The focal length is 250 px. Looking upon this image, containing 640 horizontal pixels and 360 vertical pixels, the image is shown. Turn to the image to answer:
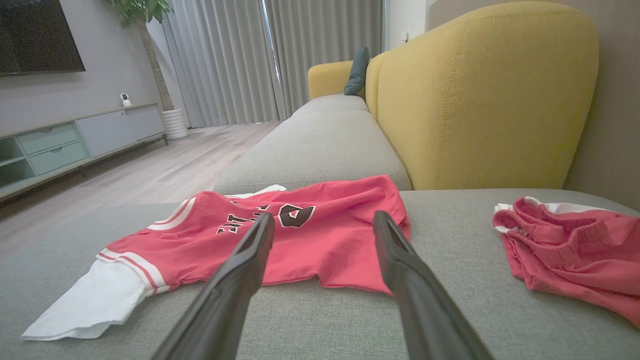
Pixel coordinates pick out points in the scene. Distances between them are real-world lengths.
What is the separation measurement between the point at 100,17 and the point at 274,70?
6.391ft

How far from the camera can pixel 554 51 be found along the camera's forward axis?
41.1 cm

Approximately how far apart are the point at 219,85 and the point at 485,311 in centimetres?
424.0

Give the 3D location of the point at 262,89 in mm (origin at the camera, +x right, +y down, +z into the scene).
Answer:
(-854, -1642, 3625)

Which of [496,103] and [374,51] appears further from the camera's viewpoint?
[374,51]

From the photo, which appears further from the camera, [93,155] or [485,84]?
[93,155]

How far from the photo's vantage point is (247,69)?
138.42 inches

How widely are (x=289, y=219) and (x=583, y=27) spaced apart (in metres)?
0.61

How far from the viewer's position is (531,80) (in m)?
0.43

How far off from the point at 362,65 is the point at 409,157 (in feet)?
6.04

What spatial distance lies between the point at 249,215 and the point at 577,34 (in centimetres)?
64.0

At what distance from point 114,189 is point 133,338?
2.01 m

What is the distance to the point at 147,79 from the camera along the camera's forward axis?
2.98 metres

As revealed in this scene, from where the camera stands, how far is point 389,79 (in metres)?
1.03

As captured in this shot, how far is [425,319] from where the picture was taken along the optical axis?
6.4 centimetres

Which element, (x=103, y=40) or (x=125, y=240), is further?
(x=103, y=40)

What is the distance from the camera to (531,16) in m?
0.41

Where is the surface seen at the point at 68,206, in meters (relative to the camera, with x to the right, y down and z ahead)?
(-1.653, 0.039, 1.552)

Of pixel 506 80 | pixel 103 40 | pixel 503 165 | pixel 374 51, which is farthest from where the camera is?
pixel 374 51

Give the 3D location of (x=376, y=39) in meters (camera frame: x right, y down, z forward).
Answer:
(0.739, -2.116, 3.193)

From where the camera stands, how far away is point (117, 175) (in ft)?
6.71

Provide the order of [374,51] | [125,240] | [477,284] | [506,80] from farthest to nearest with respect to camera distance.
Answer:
[374,51] > [506,80] > [125,240] > [477,284]

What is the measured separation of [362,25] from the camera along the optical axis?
3140 millimetres
